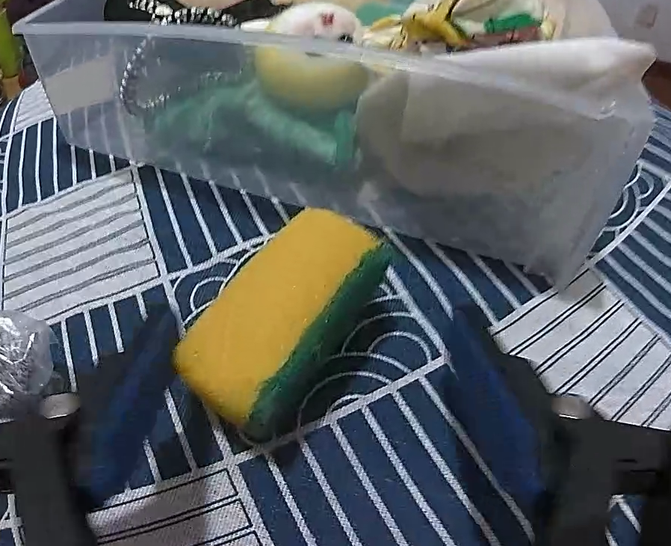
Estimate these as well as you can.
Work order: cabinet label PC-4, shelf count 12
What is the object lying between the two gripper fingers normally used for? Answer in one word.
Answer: Cleaning
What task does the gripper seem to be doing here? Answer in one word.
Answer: Grasping
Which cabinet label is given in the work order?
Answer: The cabinet label is PC-4.
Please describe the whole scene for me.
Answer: A yellow and green sponge lies on a cloth with blue and white patterns, between the two dark fingers of a gripper. Behind it is a clear plastic bin holding a mix of soft-looking things, including something white and yellow and a pale cloth. A bit of crinkly clear plastic shows at the left edge.
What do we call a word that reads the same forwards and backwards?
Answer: A palindrome
Is the spot at [551, 330] in excess of 9 centimetres from the lens? Answer yes or no.
Answer: yes
